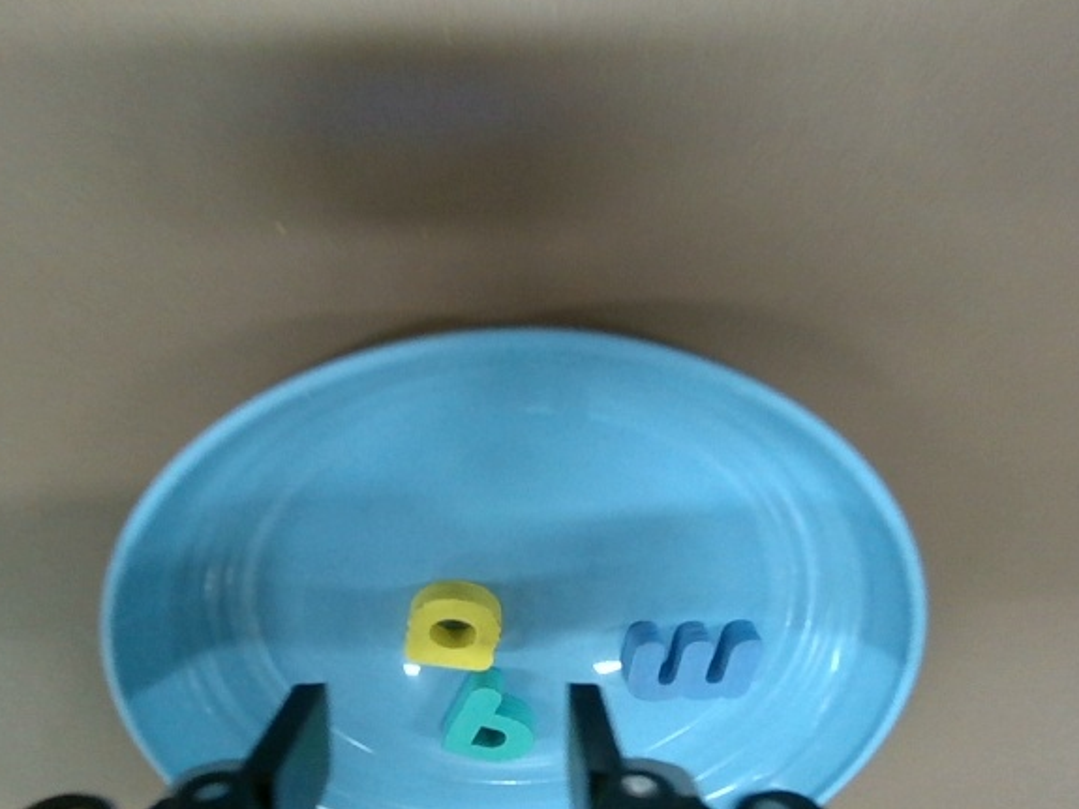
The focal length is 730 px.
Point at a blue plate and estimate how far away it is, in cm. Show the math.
Position in the image: (618, 483)
Opposite edges: (124, 719), (883, 486)
Apparent size = √((883 − 124)² + (719 − 486)²) = 794 px
True size ≈ 18.7 cm
Depth = focal length × true size ÷ apparent size = 730 × 18.7 ÷ 794 = 17.2 cm
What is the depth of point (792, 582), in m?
0.184
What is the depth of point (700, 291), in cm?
15.3
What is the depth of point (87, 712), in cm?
21.7
